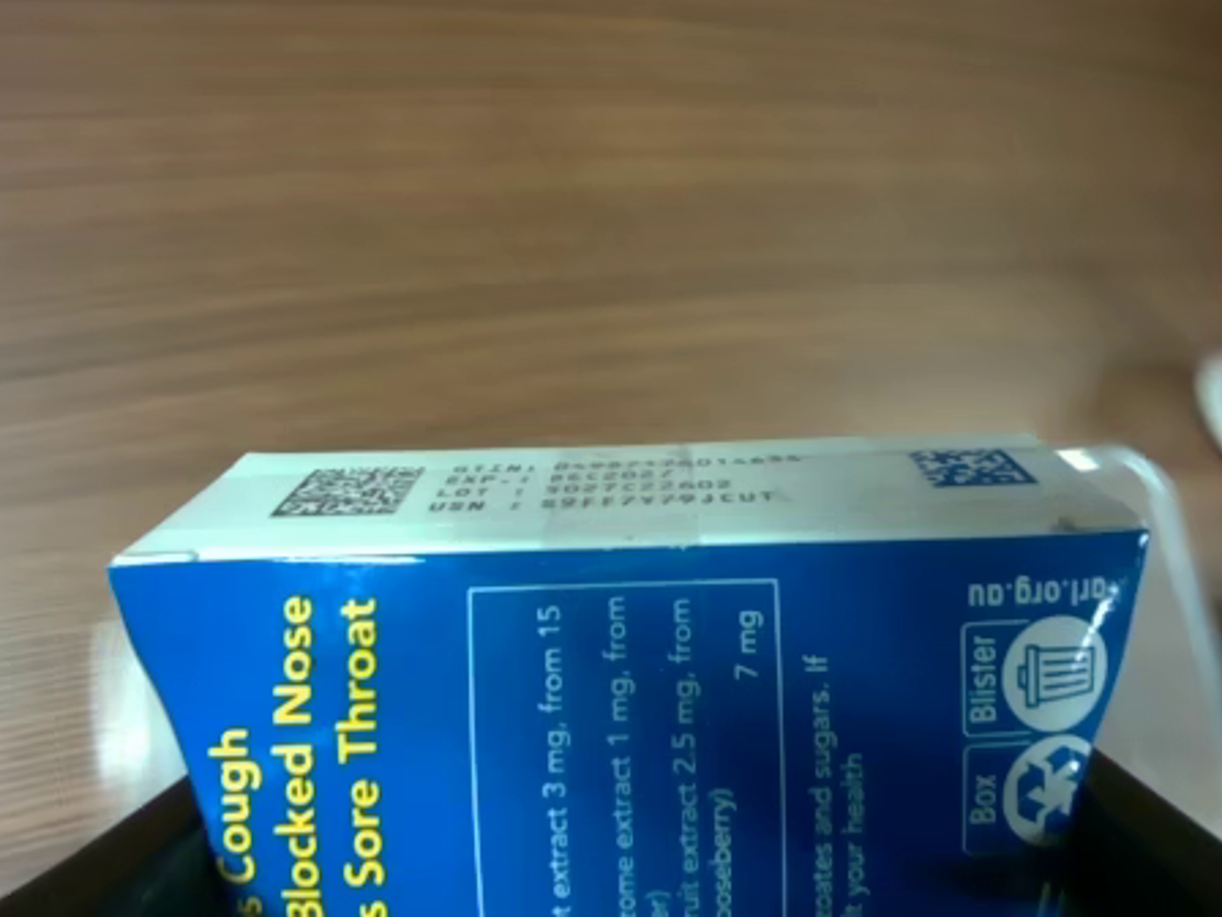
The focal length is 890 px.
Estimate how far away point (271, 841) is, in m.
0.071
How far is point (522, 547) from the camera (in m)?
0.067
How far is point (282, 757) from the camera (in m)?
0.069
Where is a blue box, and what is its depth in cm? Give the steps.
Location: (694, 680)
Edge pixels: (159, 691), (1113, 672)
Apparent span = sqrt((1113 - 159)^2 + (691 - 672)^2) = 954 px
True span: about 7.5 cm
Depth = focal length * true span / apparent span = 890 * 7.5 / 954 = 7.0 cm
